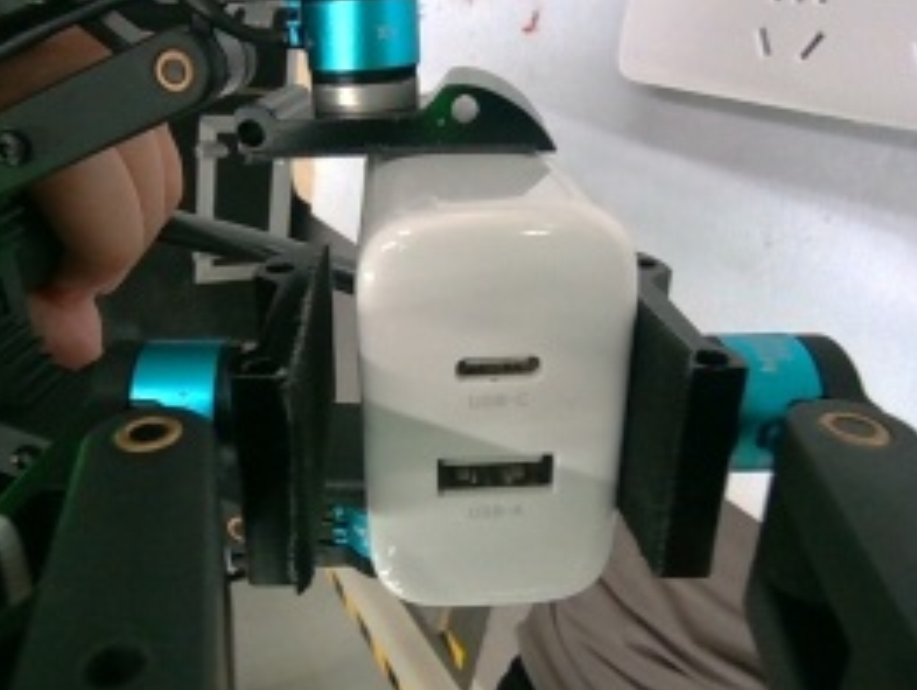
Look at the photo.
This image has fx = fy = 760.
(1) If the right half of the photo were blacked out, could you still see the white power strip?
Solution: no
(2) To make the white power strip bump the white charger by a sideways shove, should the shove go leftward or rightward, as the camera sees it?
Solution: leftward
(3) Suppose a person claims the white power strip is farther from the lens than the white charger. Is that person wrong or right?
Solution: right
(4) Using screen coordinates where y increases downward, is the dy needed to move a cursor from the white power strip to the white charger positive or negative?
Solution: positive
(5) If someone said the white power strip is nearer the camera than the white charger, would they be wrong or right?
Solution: wrong
